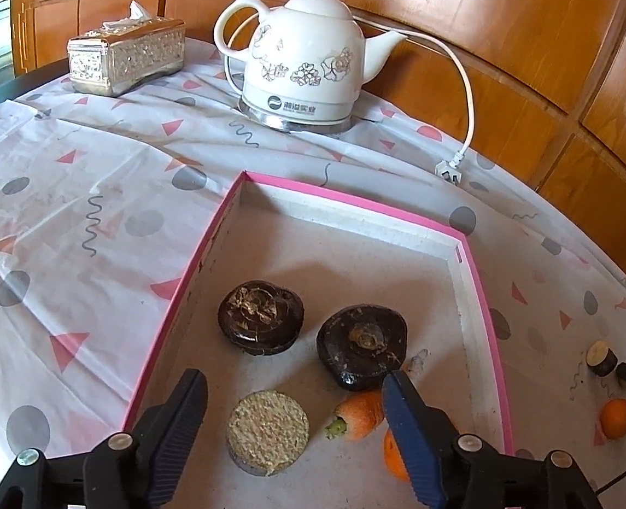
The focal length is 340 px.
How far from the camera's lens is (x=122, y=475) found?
0.176 feet

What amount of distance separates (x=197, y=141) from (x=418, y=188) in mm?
220

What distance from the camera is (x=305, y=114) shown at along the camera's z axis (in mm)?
366

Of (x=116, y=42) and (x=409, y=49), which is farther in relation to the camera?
(x=409, y=49)

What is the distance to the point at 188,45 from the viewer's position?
0.51 meters

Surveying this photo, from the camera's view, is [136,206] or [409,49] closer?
[136,206]

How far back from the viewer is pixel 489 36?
0.34 m

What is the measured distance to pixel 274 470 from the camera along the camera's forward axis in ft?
0.36

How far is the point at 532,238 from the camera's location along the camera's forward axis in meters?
0.32

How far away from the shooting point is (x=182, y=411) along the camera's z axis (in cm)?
8.3

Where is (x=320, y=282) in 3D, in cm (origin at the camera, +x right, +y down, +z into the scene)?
(0.5, 1.8, 21.7)

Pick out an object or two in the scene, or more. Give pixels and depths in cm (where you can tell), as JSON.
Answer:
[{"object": "pink-rimmed box", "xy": [449, 306], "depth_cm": 23.2}, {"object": "silver tissue box", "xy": [127, 52], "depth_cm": 35.4}, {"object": "orange fruit", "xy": [618, 419]}, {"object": "white floral electric kettle", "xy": [301, 63], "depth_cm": 32.1}, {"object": "stub", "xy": [600, 357]}]

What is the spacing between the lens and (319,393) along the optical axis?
0.16 meters

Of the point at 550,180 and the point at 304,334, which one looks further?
the point at 550,180

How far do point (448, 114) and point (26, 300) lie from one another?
51.8cm

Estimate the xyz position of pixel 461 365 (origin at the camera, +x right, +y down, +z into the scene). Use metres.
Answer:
(0.099, 0.071, 0.198)

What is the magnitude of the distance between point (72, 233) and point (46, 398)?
0.13 metres

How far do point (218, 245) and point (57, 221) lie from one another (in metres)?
0.14
